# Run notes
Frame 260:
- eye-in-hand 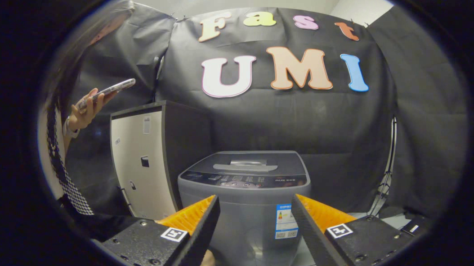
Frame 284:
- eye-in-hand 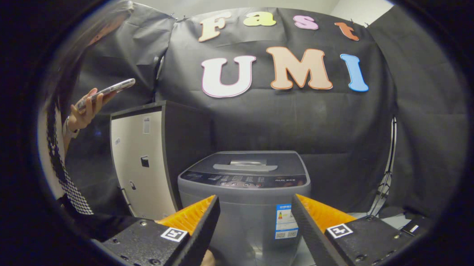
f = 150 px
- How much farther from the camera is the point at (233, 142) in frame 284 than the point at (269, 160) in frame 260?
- 20.6 centimeters
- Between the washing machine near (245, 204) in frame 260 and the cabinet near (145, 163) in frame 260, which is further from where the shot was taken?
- The cabinet
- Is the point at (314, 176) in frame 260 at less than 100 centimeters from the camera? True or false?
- True
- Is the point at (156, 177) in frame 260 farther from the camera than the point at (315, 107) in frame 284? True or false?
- False
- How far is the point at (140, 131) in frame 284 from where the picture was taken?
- 37.6 centimeters
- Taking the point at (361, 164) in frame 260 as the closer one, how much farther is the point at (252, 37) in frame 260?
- 11.5 centimeters
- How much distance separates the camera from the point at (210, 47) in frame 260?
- 75.9 centimeters
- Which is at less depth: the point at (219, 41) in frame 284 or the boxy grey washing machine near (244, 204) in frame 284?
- The boxy grey washing machine near (244, 204) in frame 284
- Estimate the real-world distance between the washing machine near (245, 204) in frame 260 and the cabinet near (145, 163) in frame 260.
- 31.7 centimeters
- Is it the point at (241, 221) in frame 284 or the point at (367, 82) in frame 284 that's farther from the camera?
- The point at (367, 82) in frame 284
